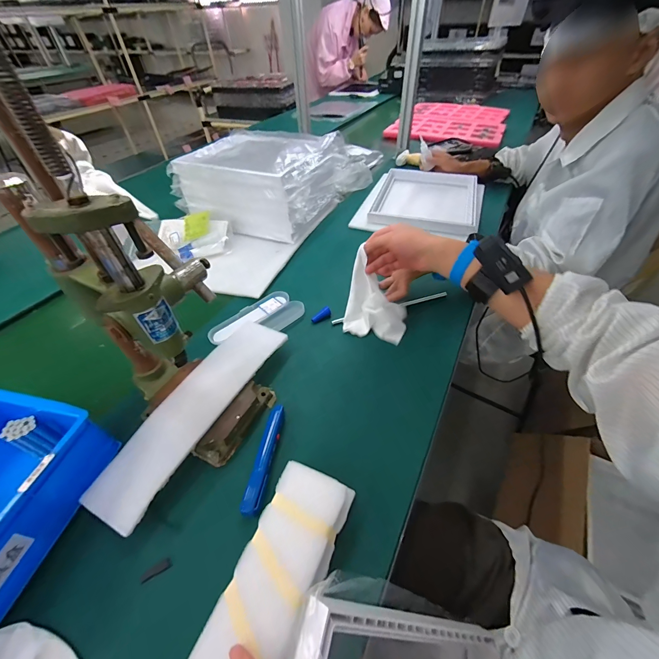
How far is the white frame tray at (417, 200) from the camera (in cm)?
88.3
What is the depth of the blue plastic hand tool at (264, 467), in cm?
41.2
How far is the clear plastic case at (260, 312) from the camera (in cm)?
59.0
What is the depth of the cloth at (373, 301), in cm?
55.4
